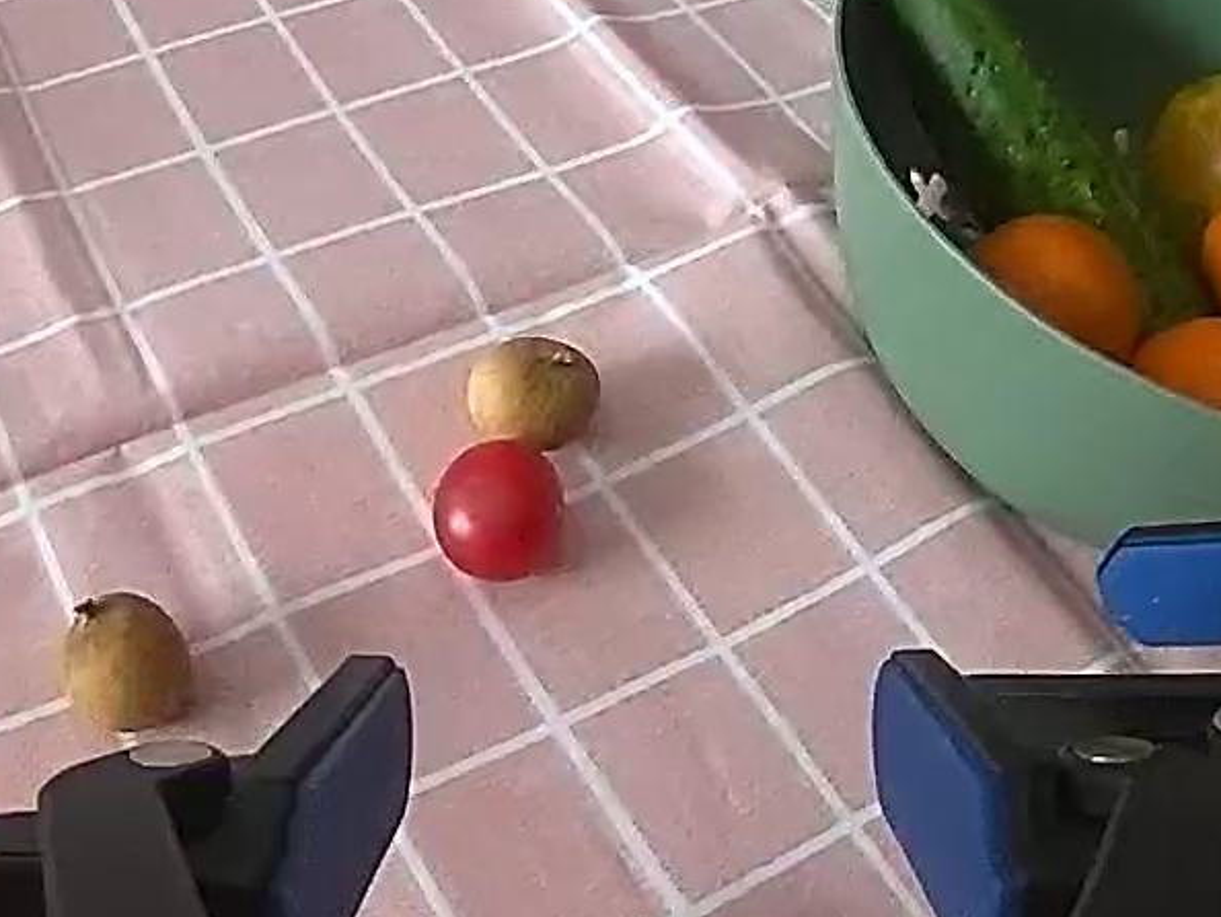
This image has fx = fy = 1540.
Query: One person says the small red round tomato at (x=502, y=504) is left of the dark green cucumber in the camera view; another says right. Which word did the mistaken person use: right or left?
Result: Right.
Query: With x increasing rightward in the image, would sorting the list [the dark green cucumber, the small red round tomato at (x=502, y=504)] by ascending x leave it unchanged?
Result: No.
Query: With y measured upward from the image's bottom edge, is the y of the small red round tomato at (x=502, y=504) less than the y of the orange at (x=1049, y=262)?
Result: Yes.
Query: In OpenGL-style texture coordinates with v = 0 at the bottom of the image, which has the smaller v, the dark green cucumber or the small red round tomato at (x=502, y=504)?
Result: The small red round tomato.
